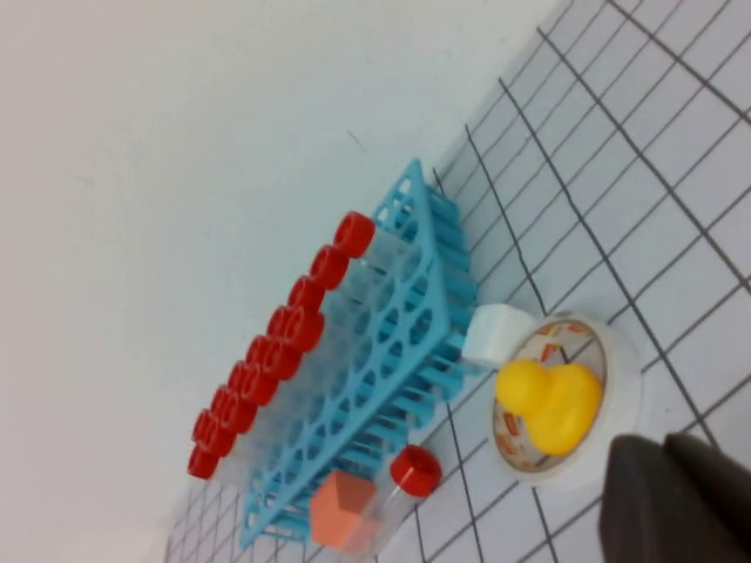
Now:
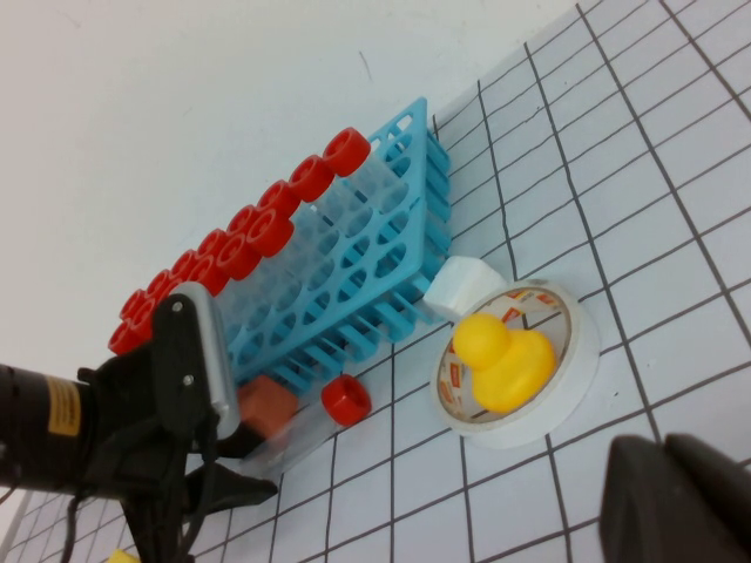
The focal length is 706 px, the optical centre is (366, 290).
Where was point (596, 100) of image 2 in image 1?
[577, 117]
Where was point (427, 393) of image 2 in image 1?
[490, 448]
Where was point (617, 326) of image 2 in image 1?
[651, 340]
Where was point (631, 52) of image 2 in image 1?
[599, 61]
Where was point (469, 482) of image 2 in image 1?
[551, 532]
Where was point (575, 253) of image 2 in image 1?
[594, 275]
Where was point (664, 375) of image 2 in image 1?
[708, 380]
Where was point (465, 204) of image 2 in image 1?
[482, 248]
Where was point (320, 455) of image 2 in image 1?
[406, 532]
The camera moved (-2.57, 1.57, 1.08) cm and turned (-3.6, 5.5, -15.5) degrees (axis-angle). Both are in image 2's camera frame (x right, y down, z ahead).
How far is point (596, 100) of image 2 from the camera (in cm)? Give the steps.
Same point in image 1: (577, 117)
Lens distortion: small
Corrected for the turn = (577, 117) rotated by (3.6, -5.5, 15.5) degrees = (552, 128)
Parallax in x = 552 − 596 = -44 px
Pixels from centre = 552 − 366 = 186 px
Depth = (focal length × move right − pixels from centre × move ahead) / parallax = (706 × (-2.57) − 186 × 1.08) / (-44) = (-1814.42 − 200.88) / (-44) = -2015.3 / (-44) = 45.8 cm
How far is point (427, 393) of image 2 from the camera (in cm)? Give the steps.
Same point in image 1: (490, 448)
Lens distortion: small
Corrected for the turn = (490, 448) rotated by (3.6, -5.5, 15.5) degrees = (381, 419)
Parallax in x = 381 − 427 = -46 px
Pixels from centre = 381 − 366 = 15 px
Depth = (focal length × move right − pixels from centre × move ahead) / parallax = (706 × (-2.57) − 15 × 1.08) / (-46) = (-1814.42 − 16.2) / (-46) = -1830.62 / (-46) = 39.8 cm
